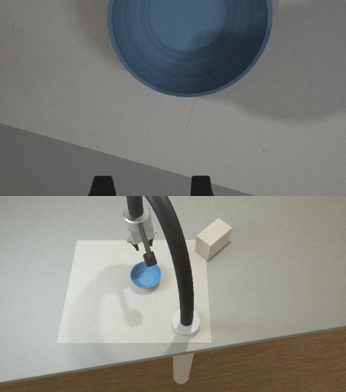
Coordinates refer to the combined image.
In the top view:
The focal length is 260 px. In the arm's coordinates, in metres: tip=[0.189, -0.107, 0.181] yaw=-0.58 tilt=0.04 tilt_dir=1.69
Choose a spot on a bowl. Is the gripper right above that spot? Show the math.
Bowl: at (189, 41)
Spot straight below the gripper: (163, 88)
Error right in the image ~ 0.019 m
Error up in the image ~ 0.026 m
Image right, in the arm's axes = (cos(yaw), sin(yaw)) = (cos(-0.58), sin(-0.58)) = (0.836, -0.548)
Image up, in the arm's axes = (-sin(yaw), cos(yaw)) = (0.548, 0.836)
Move = error right * image right + error up * image up = 0.019 * (0.836, -0.548) + 0.026 * (0.548, 0.836) = (0.030, 0.011) m
Target = tip + move = (0.189, -0.107) + (0.030, 0.011) = (0.219, -0.096) m
Length of the move = sqrt(0.030**2 + 0.011**2) = 0.032 m
Lined up (within 0.02 m)? 0.032 >= 0.02, so no
